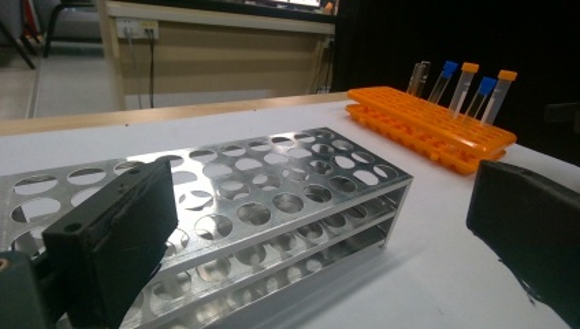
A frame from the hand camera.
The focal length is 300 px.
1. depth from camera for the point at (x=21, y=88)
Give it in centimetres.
217.3 cm
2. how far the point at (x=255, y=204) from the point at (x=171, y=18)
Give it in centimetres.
146.6 cm
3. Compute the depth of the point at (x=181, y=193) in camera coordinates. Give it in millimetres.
170 mm
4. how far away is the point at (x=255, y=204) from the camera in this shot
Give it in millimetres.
171 mm
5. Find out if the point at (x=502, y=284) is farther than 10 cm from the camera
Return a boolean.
true
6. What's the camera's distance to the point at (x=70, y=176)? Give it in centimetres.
17.0 cm
